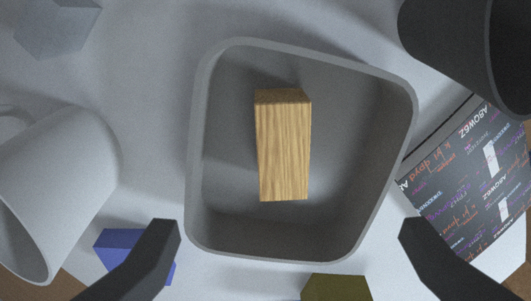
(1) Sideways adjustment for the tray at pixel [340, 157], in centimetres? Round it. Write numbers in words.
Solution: right by five centimetres
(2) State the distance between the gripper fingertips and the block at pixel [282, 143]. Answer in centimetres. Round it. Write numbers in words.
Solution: seven centimetres
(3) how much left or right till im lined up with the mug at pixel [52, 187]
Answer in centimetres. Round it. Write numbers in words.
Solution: left by thirteen centimetres
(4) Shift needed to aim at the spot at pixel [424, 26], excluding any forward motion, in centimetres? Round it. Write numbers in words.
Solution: right by eight centimetres, up by eight centimetres
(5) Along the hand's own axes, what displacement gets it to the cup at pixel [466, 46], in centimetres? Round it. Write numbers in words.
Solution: right by eight centimetres, up by seven centimetres, forward by three centimetres
